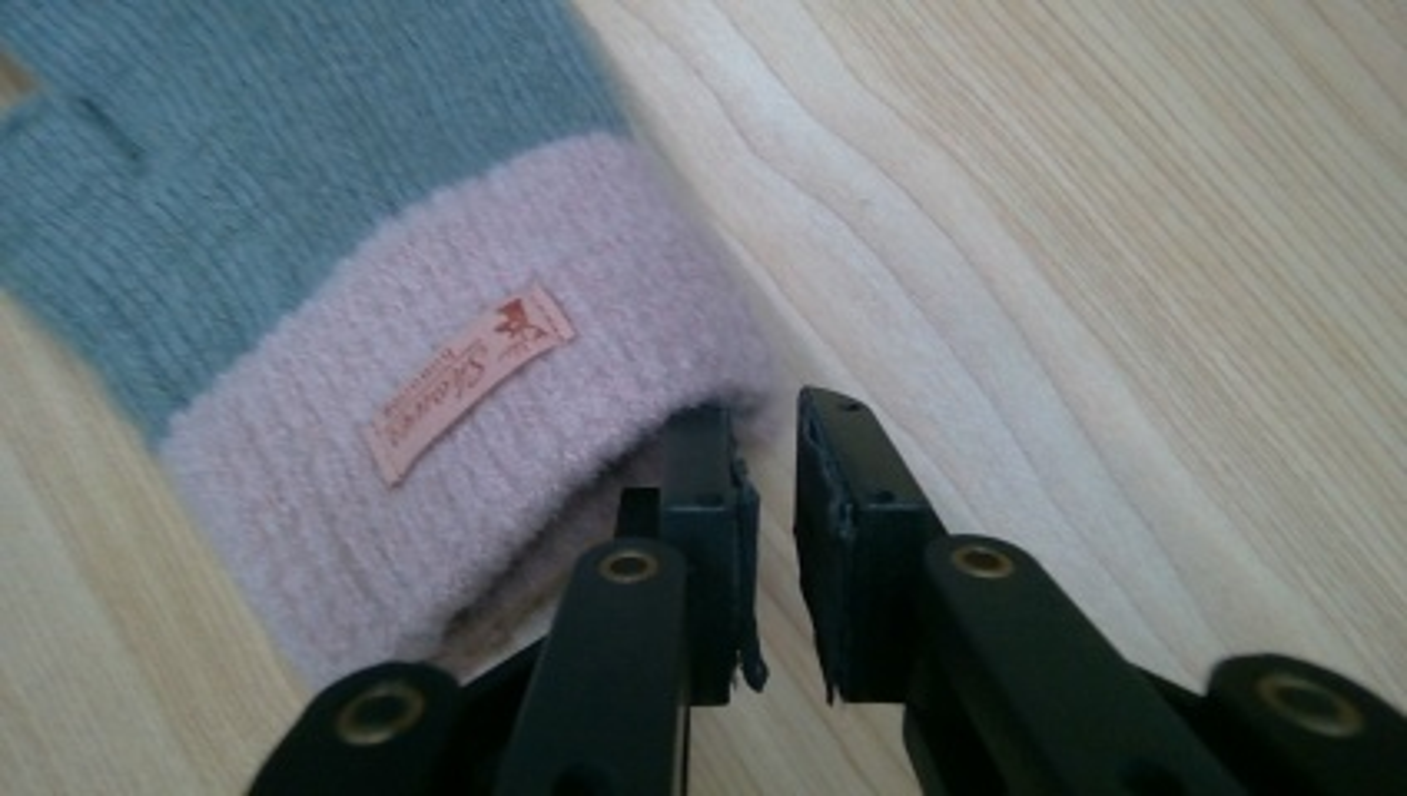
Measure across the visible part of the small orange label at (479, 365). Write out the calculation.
Physical span ~ 3.1 cm
Opposite edges: (375, 454), (555, 302)
Span in pixels = sqrt((555 - 375)**2 + (454 - 302)**2) = 236 px
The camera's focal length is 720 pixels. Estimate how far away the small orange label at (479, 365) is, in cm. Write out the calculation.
Distance from the camera = focal length * physical span / span in pixels = 720 * 3.1 / 236 = 9.5 cm
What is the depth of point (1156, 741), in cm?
4.8
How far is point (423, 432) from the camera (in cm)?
9.5
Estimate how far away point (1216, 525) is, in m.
0.135
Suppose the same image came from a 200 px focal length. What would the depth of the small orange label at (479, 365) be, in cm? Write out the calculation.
Distance from the camera = focal length * physical span / span in pixels = 200 * 3.1 / 236 = 2.6 cm
